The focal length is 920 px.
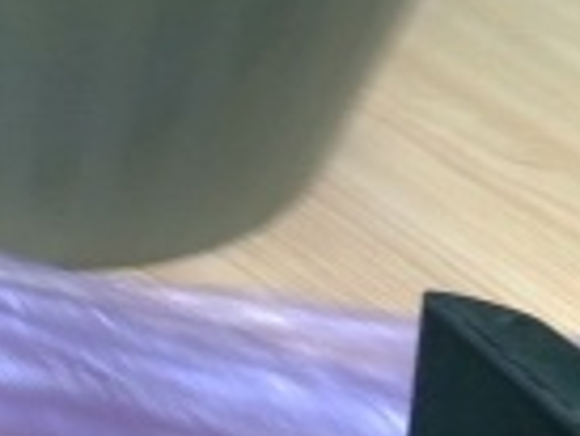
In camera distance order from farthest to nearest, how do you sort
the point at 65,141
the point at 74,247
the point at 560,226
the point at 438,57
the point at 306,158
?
the point at 438,57
the point at 560,226
the point at 306,158
the point at 74,247
the point at 65,141

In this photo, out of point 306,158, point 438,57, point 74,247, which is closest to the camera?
point 74,247

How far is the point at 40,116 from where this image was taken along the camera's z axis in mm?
173

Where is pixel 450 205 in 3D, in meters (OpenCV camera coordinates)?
(0.040, -0.003, 0.258)

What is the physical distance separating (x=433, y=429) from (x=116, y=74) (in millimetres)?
96

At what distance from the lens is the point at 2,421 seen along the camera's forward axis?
17.3cm

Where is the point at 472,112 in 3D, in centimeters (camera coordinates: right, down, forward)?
(5.1, -3.0, 29.0)

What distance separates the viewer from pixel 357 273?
9.08 inches

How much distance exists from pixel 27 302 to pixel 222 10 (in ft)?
0.25

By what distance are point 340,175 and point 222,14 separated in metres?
0.09

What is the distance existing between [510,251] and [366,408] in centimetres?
7.2

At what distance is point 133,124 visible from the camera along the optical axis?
18.0cm

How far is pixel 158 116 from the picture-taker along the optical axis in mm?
180

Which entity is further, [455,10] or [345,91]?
[455,10]

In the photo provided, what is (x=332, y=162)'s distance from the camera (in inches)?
10.11

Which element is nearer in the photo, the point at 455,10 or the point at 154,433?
the point at 154,433

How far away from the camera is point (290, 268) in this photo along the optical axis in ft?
0.74

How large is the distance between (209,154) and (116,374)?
50mm

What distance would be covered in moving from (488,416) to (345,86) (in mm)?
132

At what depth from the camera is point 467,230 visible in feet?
0.83

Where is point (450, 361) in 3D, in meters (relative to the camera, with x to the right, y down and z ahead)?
(0.015, 0.015, 0.097)

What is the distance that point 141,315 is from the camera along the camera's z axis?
0.20 m
